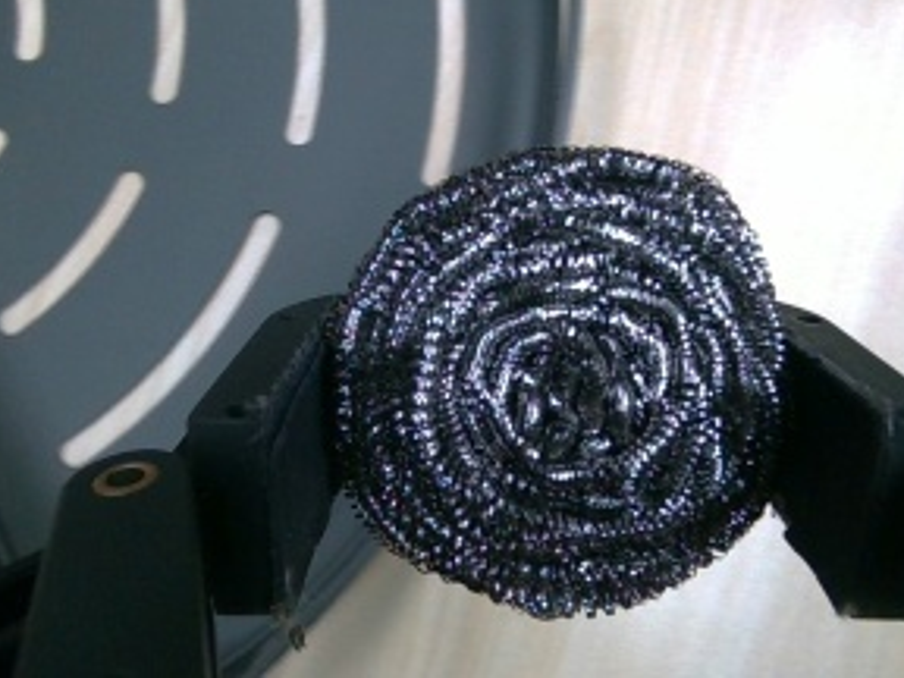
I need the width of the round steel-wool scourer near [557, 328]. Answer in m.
Around 0.052 metres across.
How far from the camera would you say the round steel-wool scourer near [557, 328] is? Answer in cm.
That's 7.6 centimetres.
